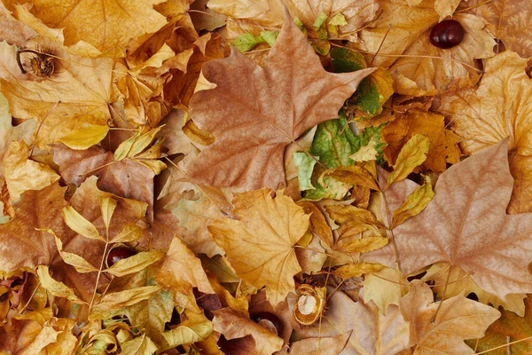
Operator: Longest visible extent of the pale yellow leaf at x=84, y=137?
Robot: 4.5 cm
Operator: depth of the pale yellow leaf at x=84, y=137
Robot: 66.6 cm
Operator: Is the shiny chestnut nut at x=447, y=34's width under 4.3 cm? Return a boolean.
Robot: True
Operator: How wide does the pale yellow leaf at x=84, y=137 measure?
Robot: 1.8 cm
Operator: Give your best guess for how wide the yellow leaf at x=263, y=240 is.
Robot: 10.1 cm
